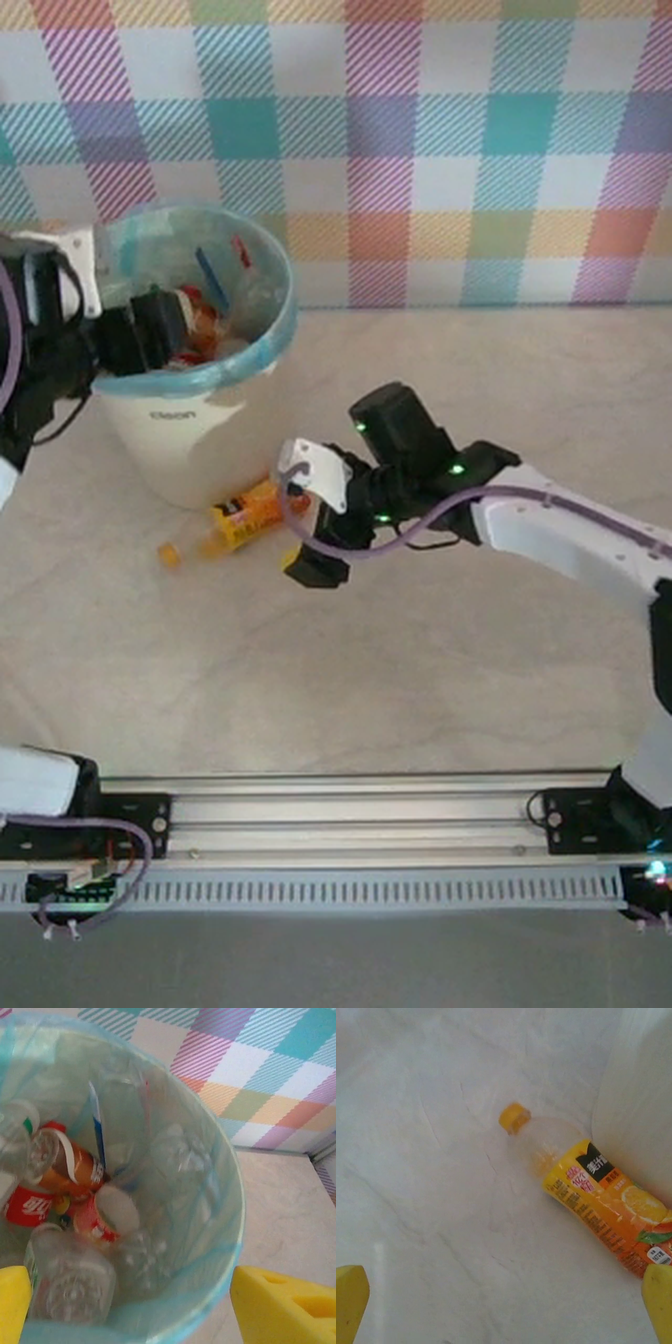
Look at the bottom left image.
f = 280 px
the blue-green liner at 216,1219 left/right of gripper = right
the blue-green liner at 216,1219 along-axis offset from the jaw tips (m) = 0.12
